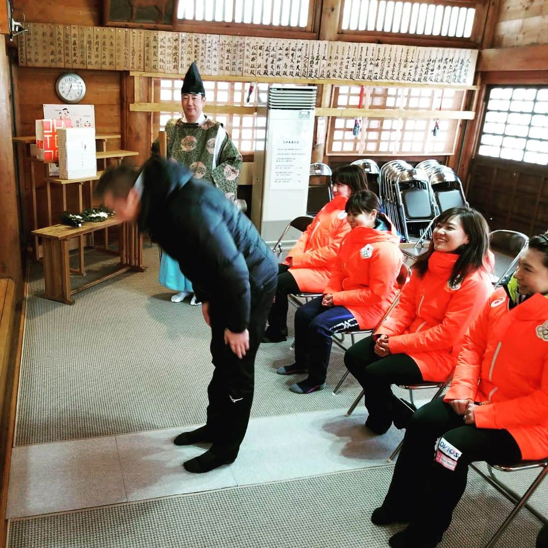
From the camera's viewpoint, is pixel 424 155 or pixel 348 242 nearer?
pixel 348 242

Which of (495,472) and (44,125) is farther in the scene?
(44,125)

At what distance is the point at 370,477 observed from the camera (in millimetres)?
2432

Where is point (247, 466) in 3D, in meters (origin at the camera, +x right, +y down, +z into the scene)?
(-0.12, 0.86, 2.43)

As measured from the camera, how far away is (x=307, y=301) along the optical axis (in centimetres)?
363

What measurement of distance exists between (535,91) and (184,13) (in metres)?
3.88

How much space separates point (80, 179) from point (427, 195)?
3766 millimetres

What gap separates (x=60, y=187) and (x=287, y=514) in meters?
4.07

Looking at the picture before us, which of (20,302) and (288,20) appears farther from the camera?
(288,20)

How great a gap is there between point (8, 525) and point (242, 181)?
14.5ft

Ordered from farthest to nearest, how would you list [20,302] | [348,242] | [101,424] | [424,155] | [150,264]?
[424,155] > [150,264] > [20,302] > [348,242] > [101,424]

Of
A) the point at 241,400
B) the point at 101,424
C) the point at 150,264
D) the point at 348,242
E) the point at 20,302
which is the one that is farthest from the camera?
the point at 150,264

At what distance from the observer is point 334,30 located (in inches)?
228

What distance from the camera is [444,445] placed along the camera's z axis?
192cm

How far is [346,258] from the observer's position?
10.4ft

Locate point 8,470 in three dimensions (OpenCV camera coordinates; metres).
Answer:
(-1.13, 0.84, 2.30)

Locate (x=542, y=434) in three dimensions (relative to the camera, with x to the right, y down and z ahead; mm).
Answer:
(949, 565, 1910)

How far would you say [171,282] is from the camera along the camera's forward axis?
425 cm

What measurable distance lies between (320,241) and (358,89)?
310 cm

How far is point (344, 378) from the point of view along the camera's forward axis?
3150mm

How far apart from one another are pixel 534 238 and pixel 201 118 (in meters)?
2.84

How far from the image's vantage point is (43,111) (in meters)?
4.86

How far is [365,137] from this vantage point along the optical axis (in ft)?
21.1
